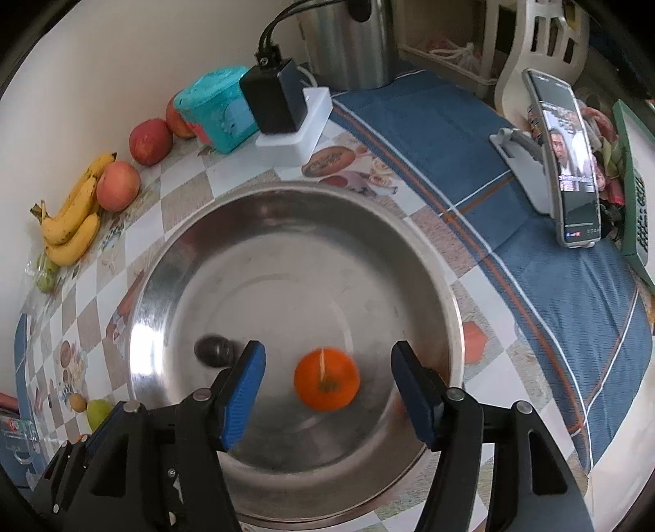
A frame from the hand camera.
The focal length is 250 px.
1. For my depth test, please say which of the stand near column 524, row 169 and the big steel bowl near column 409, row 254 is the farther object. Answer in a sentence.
It would be the stand.
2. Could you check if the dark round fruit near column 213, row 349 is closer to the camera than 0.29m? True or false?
true
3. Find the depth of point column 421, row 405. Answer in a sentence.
The camera is 0.072m from point column 421, row 405.
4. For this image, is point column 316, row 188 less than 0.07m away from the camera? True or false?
false
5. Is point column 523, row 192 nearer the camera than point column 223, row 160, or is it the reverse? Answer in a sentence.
Point column 523, row 192 is in front.
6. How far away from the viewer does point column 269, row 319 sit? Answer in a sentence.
Point column 269, row 319 sits about 0.175m away.
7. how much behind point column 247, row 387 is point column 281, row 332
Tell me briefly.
0.079m, approximately.
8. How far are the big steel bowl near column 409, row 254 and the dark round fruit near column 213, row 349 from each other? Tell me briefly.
~0.143m
